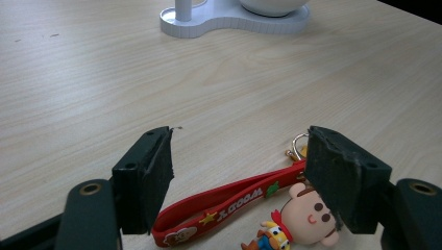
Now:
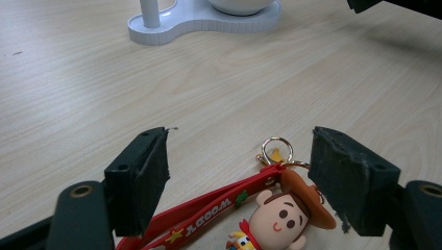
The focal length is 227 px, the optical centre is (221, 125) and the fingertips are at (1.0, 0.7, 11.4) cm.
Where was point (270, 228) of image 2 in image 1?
[304, 219]
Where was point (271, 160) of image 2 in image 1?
[301, 156]
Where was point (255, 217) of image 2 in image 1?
[288, 208]
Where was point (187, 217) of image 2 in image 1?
[219, 202]
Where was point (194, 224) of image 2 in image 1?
[226, 209]
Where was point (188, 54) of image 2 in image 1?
[217, 49]
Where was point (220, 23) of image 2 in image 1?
[249, 22]
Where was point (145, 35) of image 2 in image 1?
[176, 28]
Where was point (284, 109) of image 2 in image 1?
[312, 109]
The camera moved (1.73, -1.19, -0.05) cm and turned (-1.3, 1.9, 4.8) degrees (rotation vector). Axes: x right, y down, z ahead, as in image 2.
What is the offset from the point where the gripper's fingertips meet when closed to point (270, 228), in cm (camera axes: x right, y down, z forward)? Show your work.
In image 1: (304, 219)
Lens distortion: small
Without the rotation = (304, 219) rotated by (1.3, -1.9, -4.8) degrees = (302, 205)
Parallax in x = 302 - 270 = 32 px
Pixels from centre = 302 - 221 = 81 px
Depth = (focal length * move right - pixels from centre * move ahead) / parallax = (227 * 1.73 - 81 * (-0.05)) / 32 = (392.71 - (-4.05)) / 32 = 396.76 / 32 = 12.4 cm
Right of the camera = (x - centre x) * depth / focal length = (270 - 221) * 12.4 / 227 = 2.7 cm
Down from the camera = (y - centre y) * depth / focal length = (228 - 125) * 12.4 / 227 = 5.6 cm
Offset = (right, down, depth) - fingertips = (2.7, 5.6, 12.4) - (1.0, 0.7, 11.4) = (1.7, 4.9, 1.0) cm
Between the fingers? no
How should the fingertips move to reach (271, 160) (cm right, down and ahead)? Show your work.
In image 1: (301, 156)
Lens distortion: small
Without the rotation = (301, 156) rotated by (1.3, -1.9, -4.8) degrees = (295, 144)
Parallax in x = 295 - 271 = 24 px
Pixels from centre = 295 - 221 = 74 px
Depth = (focal length * move right - pixels from centre * move ahead) / parallax = (227 * 1.73 - 74 * (-0.05)) / 24 = (392.71 - (-3.7)) / 24 = 396.41 / 24 = 16.5 cm
Right of the camera = (x - centre x) * depth / focal length = (271 - 221) * 16.5 / 227 = 3.6 cm
Down from the camera = (y - centre y) * depth / focal length = (160 - 125) * 16.5 / 227 = 2.5 cm
Offset = (right, down, depth) - fingertips = (3.6, 2.5, 16.5) - (1.0, 0.7, 11.4) = (2.6, 1.8, 5.1) cm
Between the fingers? no
